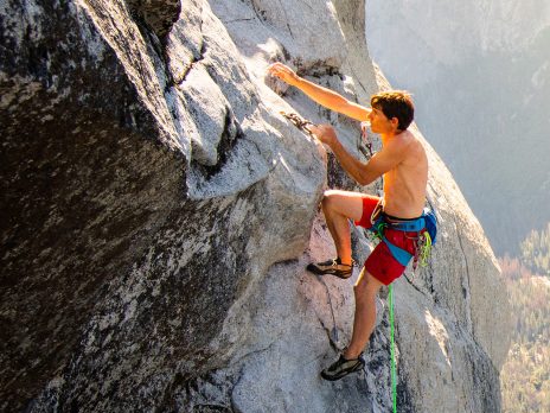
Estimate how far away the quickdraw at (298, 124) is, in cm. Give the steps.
Edges: (279, 112), (310, 130)
Real size: about 39.7 cm
Size in pixels = sqrt((310 - 279)^2 + (130 - 112)^2) = 36 px
Focal length: about 830 px
Depth = focal length * real size / size in pixels = 830 * 39.7 / 36 = 915.3 cm
